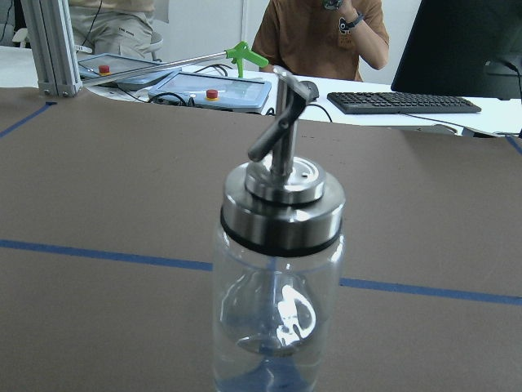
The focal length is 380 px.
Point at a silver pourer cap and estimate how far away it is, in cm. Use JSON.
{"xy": [281, 210], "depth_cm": 14.2}
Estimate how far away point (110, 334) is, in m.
0.280
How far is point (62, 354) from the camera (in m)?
0.263
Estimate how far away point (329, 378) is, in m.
0.265
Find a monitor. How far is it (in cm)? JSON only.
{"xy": [462, 51], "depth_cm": 72.1}
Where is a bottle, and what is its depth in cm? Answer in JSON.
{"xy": [280, 238], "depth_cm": 14.1}
